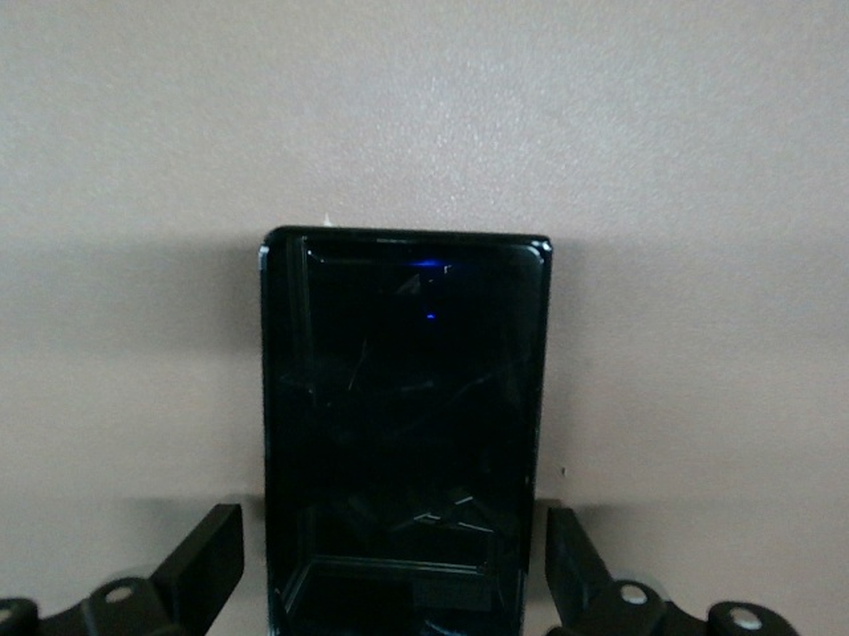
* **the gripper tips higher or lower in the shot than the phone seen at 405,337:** Lower.
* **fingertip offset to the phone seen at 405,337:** 0.2 in to the right, 2.5 in up and 1.4 in back.
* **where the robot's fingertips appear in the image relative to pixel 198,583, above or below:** Above.
